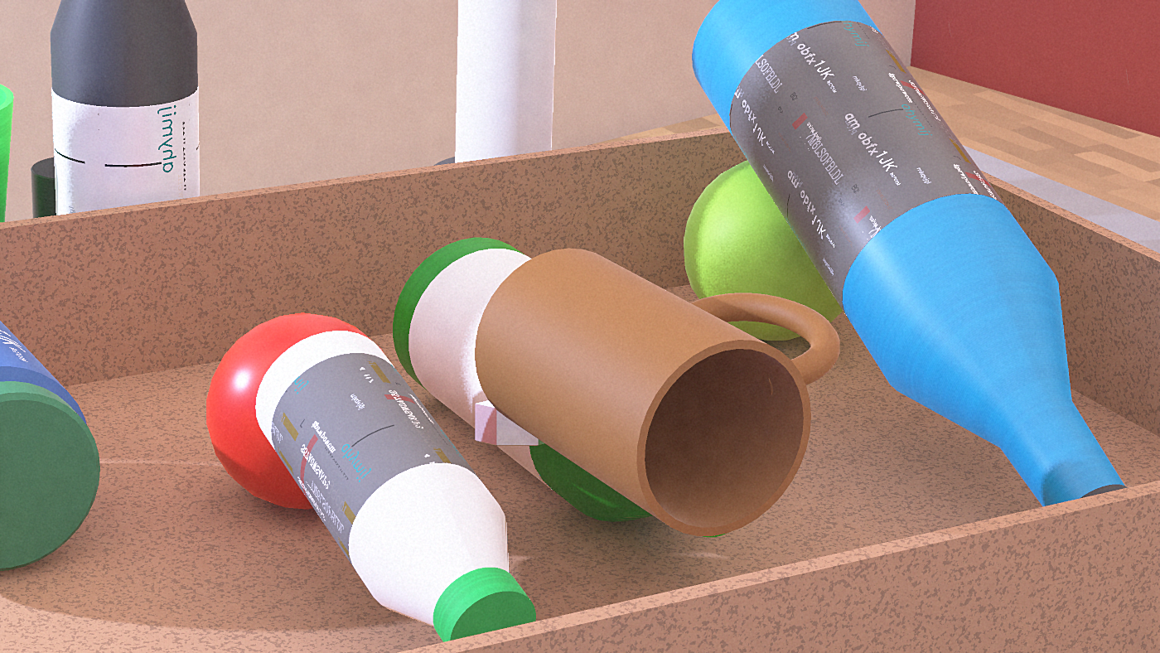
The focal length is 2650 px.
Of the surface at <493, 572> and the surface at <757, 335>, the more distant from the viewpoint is the surface at <757, 335>.
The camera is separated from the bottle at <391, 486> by 86 centimeters.
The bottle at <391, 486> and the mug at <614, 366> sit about 8 centimeters from each other.
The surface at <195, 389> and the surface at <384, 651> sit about 24 centimeters from each other.
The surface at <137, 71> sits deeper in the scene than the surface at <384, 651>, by 18 centimeters.
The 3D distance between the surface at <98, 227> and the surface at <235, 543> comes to 18 centimeters.
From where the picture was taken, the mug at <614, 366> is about 85 centimeters away.
